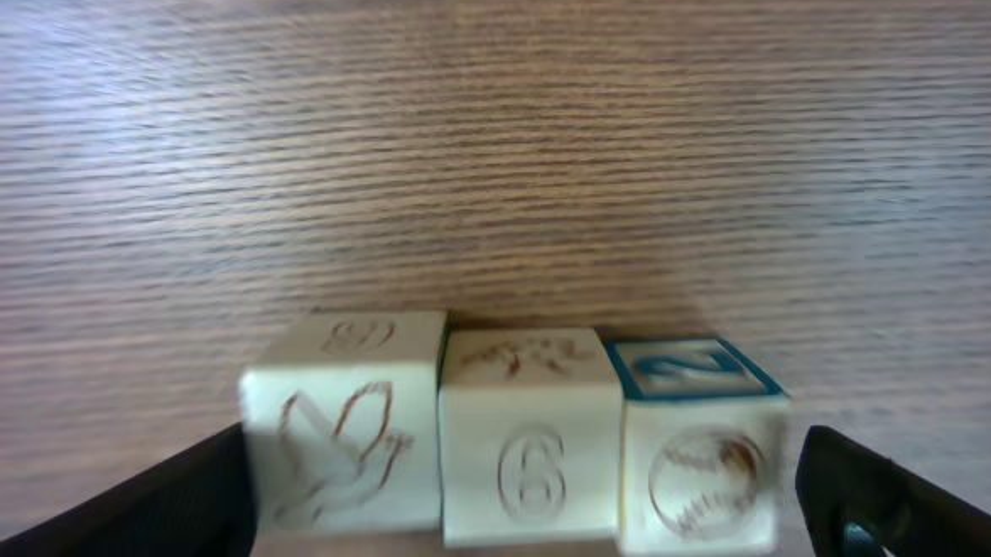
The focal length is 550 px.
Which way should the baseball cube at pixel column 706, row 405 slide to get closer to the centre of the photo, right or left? Left.
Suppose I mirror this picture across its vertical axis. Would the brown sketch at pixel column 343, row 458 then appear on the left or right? Right.
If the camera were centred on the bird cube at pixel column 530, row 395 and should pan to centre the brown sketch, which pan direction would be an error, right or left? Right.
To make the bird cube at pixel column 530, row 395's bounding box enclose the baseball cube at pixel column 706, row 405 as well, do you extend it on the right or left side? Right.
